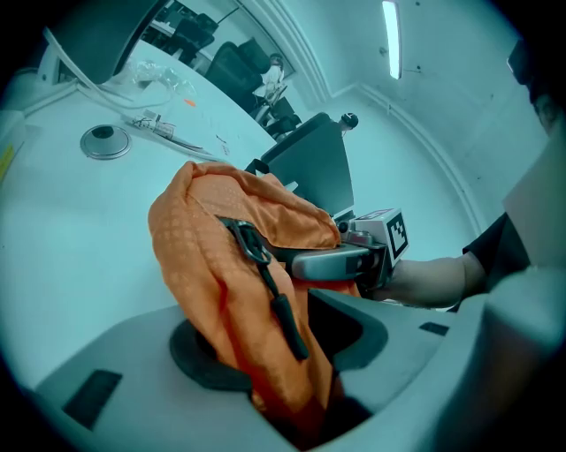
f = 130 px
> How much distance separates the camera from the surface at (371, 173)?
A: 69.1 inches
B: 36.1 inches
A
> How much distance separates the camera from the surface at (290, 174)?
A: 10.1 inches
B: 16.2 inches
B
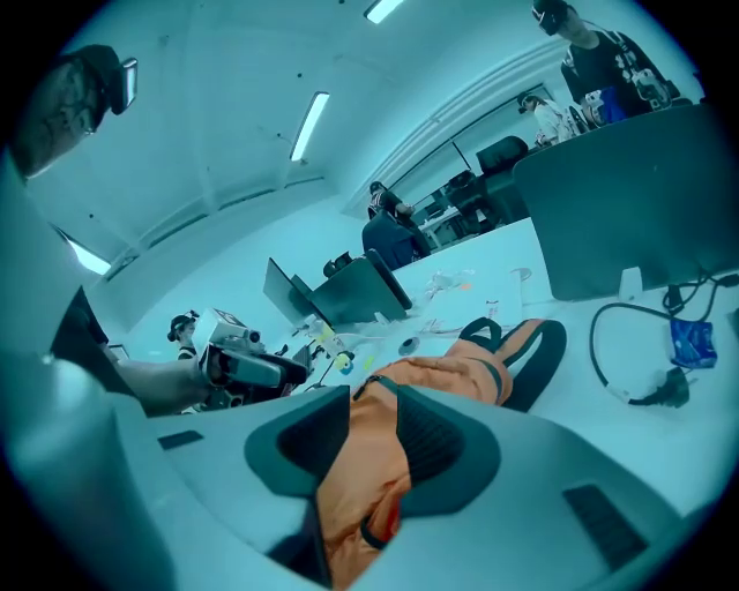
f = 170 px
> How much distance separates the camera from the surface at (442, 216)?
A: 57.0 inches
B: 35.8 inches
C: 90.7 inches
C
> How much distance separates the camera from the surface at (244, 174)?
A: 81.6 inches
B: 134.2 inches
A
